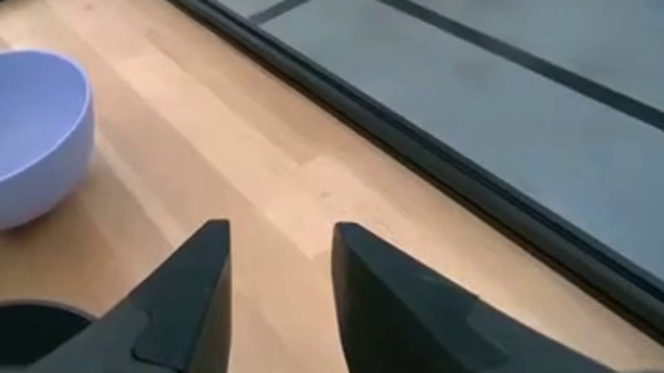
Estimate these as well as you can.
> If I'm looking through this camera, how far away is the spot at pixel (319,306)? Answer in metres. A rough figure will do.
0.34
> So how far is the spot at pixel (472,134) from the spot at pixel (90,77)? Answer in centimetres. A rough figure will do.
139
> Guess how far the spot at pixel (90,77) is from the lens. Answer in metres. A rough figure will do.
0.51
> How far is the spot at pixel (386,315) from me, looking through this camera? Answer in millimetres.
82
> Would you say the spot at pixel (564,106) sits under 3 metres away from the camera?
yes
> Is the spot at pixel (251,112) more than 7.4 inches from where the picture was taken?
yes
